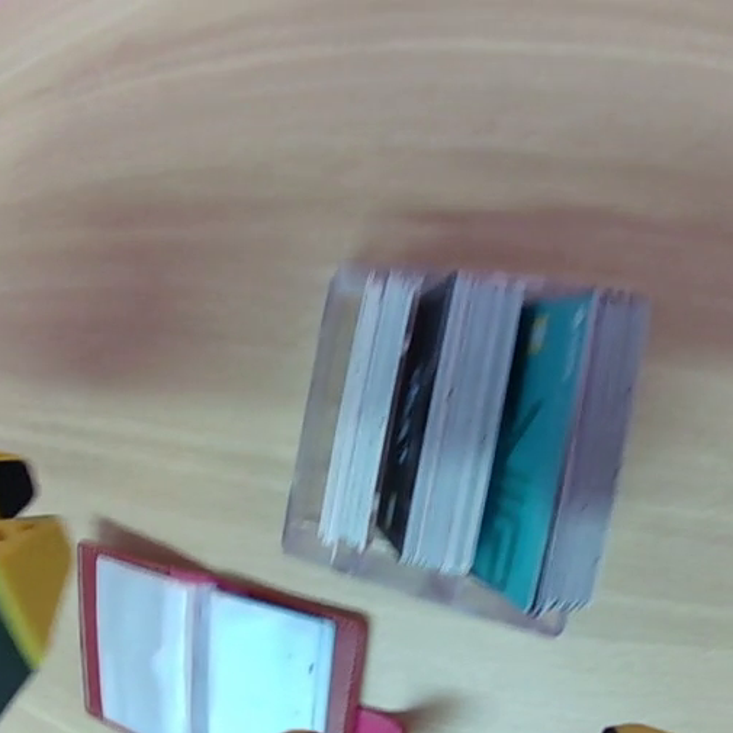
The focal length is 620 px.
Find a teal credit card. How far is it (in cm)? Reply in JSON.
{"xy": [547, 376], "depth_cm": 16.8}
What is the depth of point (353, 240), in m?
0.249
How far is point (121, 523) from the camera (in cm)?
27.3
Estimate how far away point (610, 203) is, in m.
0.229
